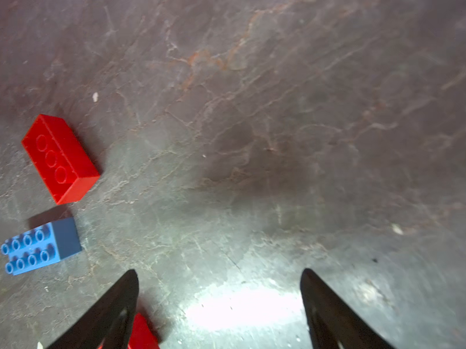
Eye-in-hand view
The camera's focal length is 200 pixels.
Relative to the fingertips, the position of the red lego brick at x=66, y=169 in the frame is higher.
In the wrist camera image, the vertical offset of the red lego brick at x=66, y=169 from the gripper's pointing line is 20 mm up.
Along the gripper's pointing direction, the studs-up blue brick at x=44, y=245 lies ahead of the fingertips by 58 mm.
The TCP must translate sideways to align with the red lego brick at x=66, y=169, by 121 mm left.
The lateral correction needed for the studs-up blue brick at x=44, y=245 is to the left.
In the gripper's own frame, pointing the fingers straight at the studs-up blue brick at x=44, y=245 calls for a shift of 149 mm left and 39 mm down.
